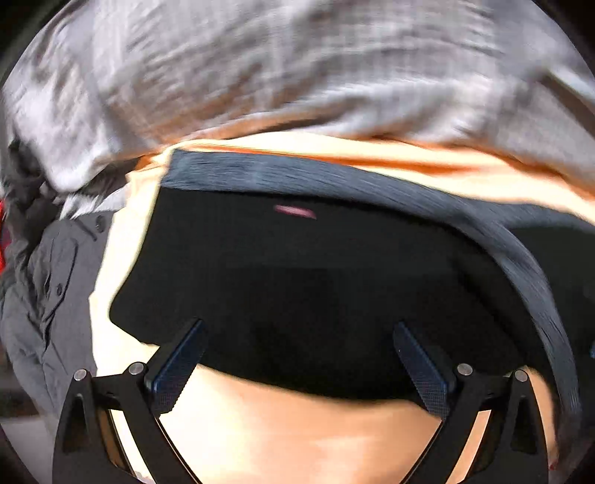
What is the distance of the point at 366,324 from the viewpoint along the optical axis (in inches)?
6.07

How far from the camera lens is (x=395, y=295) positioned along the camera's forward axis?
0.527ft

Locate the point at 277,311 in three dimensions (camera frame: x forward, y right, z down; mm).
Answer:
(164, -16, 41)

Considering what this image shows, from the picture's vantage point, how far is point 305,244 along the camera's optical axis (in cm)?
18.0

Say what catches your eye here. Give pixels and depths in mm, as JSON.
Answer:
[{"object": "blue-grey waistband", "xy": [297, 177], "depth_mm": 189}]

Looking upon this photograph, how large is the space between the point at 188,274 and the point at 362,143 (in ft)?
0.655

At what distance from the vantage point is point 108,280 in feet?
0.627

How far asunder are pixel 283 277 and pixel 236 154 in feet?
0.408

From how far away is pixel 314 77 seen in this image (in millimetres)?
157

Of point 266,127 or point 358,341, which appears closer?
point 358,341

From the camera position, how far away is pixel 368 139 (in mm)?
203

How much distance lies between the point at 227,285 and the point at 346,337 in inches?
3.86

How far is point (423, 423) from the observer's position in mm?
125

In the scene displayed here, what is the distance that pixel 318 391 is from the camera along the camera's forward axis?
0.470 feet

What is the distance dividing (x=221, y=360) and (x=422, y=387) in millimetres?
138

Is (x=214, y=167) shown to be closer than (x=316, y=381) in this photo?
No

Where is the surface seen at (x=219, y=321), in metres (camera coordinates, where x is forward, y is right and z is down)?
(0.165, -0.062, 0.051)
